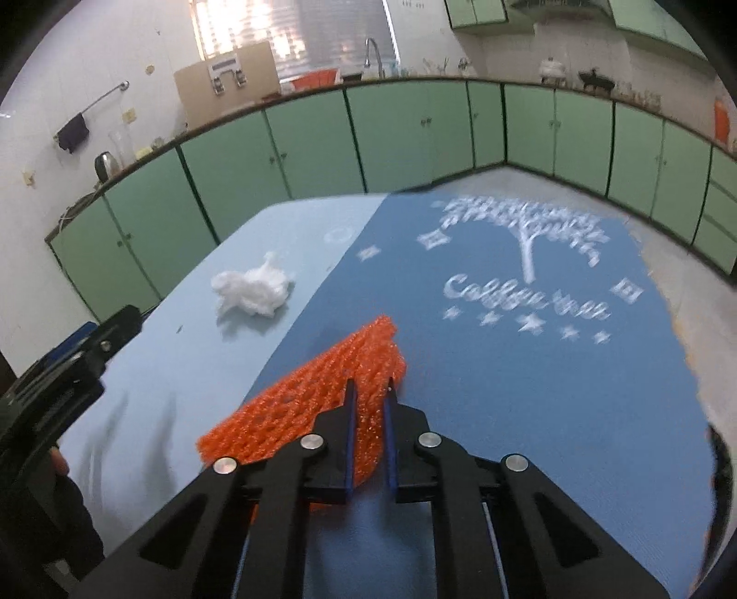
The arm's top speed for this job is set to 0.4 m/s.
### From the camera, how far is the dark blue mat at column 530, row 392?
135 mm

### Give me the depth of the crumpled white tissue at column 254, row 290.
205 mm

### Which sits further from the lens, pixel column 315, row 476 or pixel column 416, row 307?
Pixel column 416, row 307

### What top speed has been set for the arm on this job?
The arm's top speed is set to 0.4 m/s.

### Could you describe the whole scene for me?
A black gripper is at an orange cloth-like item over a table with a light and dark blue covering, and a crumpled white item lies nearby. Behind the table, a row of green cabinets runs around a kitchen with a sink tap and a bright window.

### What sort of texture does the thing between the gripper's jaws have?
It has a shiny, mesh-like texture with a bumpy, net-like surface.

